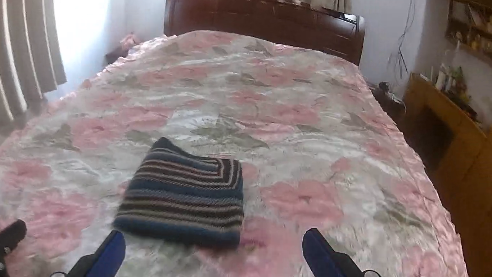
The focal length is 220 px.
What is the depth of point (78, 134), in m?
0.643
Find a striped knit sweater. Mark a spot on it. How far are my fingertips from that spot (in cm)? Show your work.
Where the fingertips would meet: pixel (217, 227), depth ≈ 12.9 cm
Striped knit sweater: pixel (184, 197), depth ≈ 44.5 cm
Ahead = object depth - fingertip depth = 44.5 - 12.9 = 31.6 cm
Right of the fingertips ≈ -6.5 cm
Down from the fingertips ≈ 2.7 cm
Total distance = sqrt(ahead^2 + right^2 + down^2) = sqrt(31.6^2 + (-6.5)^2 + 2.7^2) = 32.4 cm
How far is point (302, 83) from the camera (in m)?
1.139
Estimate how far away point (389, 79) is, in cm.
156.1
